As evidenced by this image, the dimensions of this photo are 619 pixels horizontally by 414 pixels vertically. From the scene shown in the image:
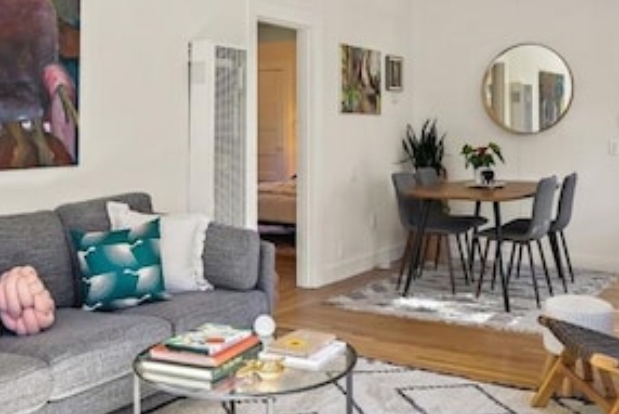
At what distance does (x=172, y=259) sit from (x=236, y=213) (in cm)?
134

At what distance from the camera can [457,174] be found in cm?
739

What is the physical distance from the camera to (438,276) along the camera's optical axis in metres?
6.43

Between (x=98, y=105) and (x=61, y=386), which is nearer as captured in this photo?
(x=61, y=386)

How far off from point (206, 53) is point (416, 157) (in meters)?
3.01

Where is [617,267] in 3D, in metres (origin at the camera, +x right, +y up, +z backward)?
(2.49, -0.47, -6.70)

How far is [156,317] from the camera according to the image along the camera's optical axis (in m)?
3.27

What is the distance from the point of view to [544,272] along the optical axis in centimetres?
642

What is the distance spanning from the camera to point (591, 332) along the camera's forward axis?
132 inches

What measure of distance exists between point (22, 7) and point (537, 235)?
3655 mm

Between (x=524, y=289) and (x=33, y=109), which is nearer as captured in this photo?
(x=33, y=109)

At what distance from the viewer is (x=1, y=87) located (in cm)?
349

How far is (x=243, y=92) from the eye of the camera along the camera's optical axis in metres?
4.99

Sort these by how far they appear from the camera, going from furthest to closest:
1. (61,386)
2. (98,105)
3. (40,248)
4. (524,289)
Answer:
(524,289), (98,105), (40,248), (61,386)

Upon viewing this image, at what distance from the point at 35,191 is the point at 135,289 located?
0.73 meters

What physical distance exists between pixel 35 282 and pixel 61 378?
0.46m

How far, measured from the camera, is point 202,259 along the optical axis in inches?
148

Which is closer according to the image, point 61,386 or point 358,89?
point 61,386

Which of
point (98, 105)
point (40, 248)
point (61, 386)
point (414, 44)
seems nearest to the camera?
point (61, 386)

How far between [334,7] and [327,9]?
0.38 ft

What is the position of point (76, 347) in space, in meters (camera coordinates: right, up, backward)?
(-0.81, -0.48, -2.88)

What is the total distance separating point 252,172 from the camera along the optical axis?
506cm

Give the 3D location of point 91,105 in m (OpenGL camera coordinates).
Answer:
(-1.08, 0.51, -3.97)
